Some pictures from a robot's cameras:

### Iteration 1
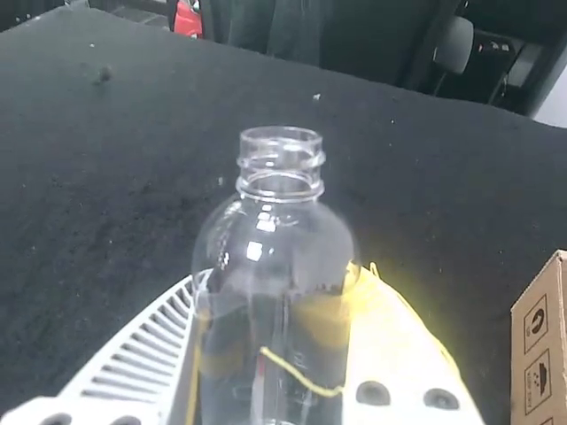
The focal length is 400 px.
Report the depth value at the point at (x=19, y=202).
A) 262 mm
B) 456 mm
A
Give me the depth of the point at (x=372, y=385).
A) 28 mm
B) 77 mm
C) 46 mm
B
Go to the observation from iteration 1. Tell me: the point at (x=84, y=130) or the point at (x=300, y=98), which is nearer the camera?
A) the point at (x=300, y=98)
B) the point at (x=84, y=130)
B
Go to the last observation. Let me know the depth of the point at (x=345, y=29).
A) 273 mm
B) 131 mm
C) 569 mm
C

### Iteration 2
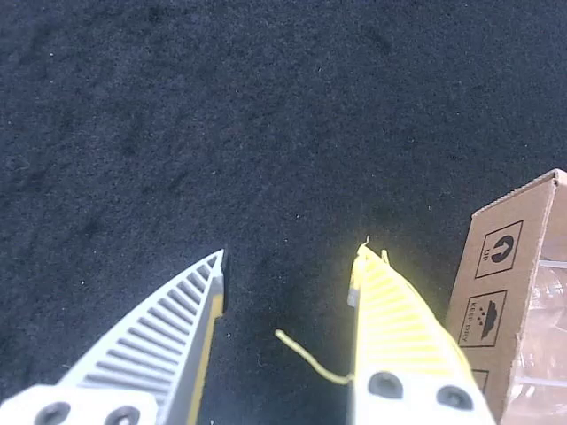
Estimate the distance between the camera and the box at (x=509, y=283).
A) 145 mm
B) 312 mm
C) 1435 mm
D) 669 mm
A
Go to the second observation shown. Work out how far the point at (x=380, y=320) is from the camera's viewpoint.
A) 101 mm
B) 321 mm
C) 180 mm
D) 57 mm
A
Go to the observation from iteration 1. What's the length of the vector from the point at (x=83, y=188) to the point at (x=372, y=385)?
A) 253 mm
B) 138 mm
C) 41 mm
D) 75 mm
A
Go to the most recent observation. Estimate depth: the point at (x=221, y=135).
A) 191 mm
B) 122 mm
A
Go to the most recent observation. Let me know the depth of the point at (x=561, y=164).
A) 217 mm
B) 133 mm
A
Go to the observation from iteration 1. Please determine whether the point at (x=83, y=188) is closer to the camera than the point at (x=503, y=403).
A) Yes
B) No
B
